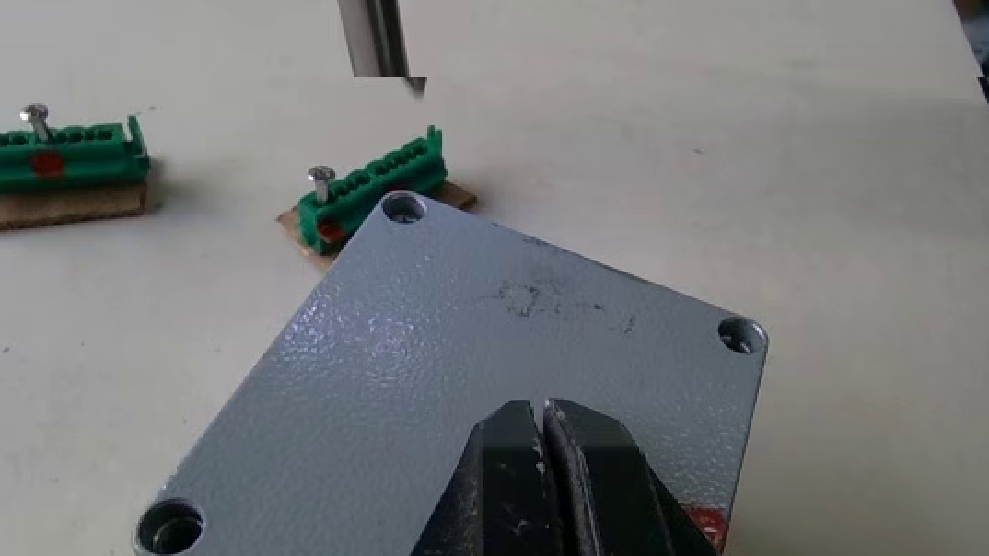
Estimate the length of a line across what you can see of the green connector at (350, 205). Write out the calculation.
Real size ~ 4.5 cm
Endpoints: (300, 233), (440, 156)
Apparent size = sqrt((440 - 300)**2 + (233 - 156)**2) = 160 px
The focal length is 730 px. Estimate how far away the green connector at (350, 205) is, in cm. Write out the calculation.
Depth = focal length * real size / apparent size = 730 * 4.5 / 160 = 20.5 cm
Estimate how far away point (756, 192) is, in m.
0.234
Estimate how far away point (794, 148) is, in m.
0.251
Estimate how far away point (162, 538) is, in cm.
9.6
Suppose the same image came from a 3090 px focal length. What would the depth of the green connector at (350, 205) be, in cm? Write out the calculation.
Depth = focal length * real size / apparent size = 3090 * 4.5 / 160 = 86.9 cm
